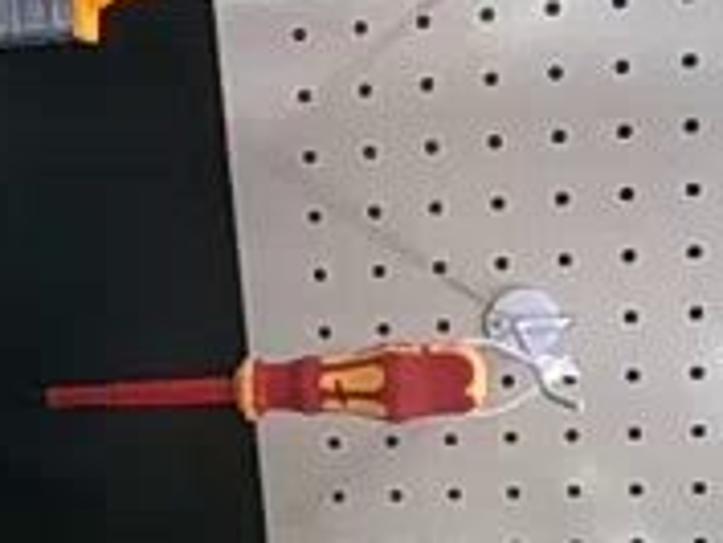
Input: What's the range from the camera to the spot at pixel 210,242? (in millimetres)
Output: 453 mm.
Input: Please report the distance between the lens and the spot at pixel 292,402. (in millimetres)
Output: 365 mm.
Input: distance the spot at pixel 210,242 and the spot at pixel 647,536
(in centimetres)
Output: 26.0 cm.
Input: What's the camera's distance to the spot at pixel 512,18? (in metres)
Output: 0.409 m.
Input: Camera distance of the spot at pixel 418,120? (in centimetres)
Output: 42.0 cm.
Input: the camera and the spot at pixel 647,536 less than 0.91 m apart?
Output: Yes.
